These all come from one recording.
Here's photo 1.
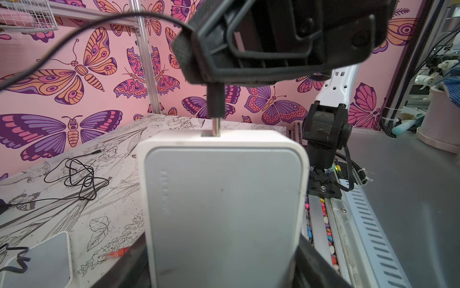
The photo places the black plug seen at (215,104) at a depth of 69 mm.
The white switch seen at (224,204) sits 68 mm from the camera.
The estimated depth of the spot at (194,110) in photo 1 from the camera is 852 mm.
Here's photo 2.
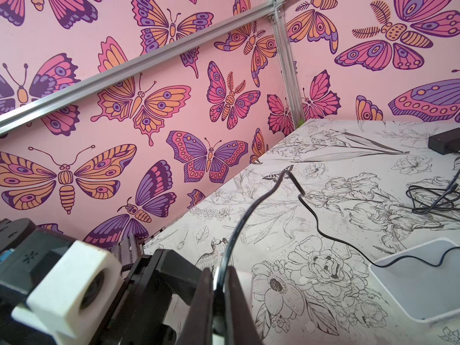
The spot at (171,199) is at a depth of 617 mm.
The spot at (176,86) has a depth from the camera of 547 mm.
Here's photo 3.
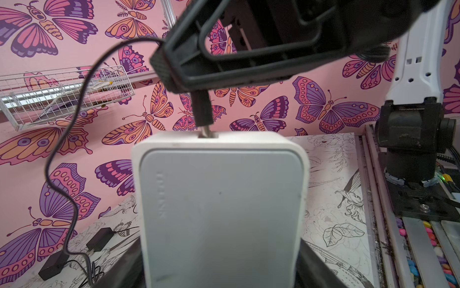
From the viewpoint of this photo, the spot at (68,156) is 497 mm away.
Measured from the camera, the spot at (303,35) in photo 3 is 77 mm away.
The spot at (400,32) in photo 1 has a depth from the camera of 483 mm.
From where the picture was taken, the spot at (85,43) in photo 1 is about 588 mm away.
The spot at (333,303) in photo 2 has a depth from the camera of 271 mm.
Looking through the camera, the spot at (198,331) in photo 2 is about 61 mm away.
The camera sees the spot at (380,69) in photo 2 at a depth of 526 mm.
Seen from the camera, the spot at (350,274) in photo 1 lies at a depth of 222 mm.
